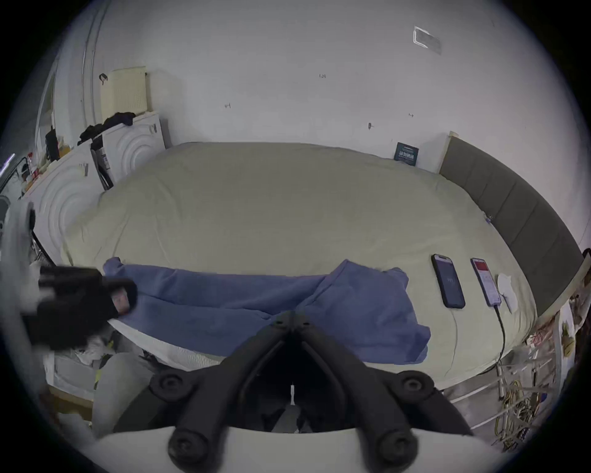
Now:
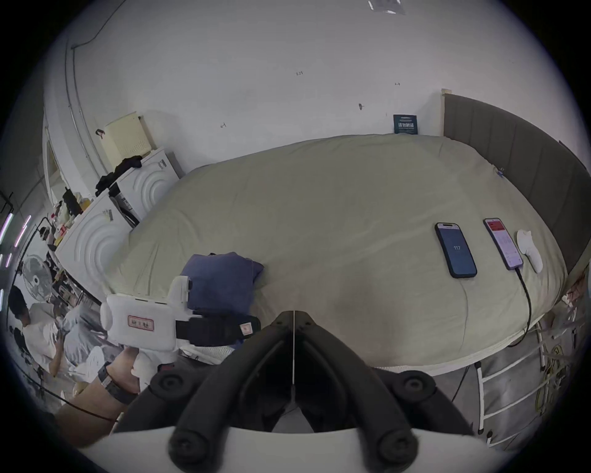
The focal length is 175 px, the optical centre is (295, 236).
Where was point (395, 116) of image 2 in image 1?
[399, 144]
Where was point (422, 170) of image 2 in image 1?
[420, 201]
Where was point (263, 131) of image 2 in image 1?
[266, 123]
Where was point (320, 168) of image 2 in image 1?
[323, 174]
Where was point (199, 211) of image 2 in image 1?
[184, 186]
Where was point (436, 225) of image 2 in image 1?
[432, 256]
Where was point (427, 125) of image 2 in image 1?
[426, 160]
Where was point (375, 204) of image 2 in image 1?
[378, 223]
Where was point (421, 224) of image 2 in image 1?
[419, 252]
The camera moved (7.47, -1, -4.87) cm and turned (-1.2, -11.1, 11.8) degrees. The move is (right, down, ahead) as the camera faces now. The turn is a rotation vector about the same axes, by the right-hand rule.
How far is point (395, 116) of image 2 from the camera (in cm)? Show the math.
Match in image 1: (399, 144)
Lens distortion: too large to triangulate
Depth by eye ~ 84.9 cm
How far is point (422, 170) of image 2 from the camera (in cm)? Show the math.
Match in image 1: (420, 201)
Lens distortion: too large to triangulate
Depth by eye ~ 49.2 cm
